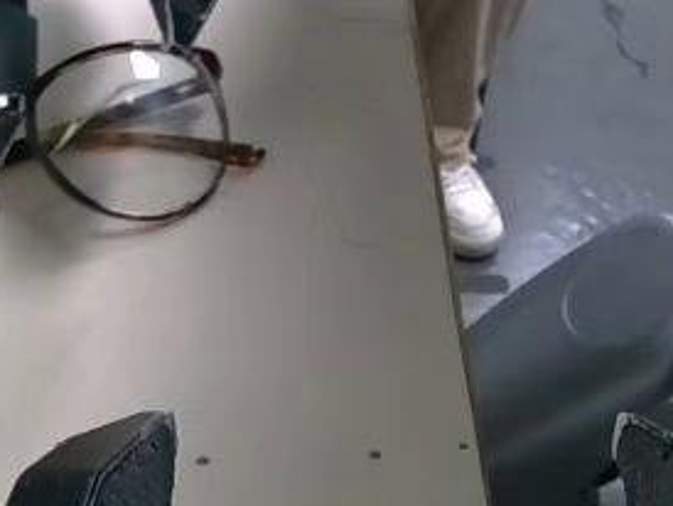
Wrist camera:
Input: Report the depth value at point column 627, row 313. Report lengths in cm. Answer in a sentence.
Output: Measured from the camera, point column 627, row 313 is 40.3 centimeters away.
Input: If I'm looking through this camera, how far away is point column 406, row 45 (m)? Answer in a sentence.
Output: In camera coordinates, point column 406, row 45 has a depth of 0.305 meters.
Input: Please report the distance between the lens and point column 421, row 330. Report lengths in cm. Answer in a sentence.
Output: The camera is separated from point column 421, row 330 by 22.4 centimeters.
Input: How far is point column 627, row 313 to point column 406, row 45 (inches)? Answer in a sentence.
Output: A string stretched from point column 627, row 313 to point column 406, row 45 would measure 6.5 inches.
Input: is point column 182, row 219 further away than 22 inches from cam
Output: No.
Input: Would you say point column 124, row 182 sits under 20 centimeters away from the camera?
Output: No.
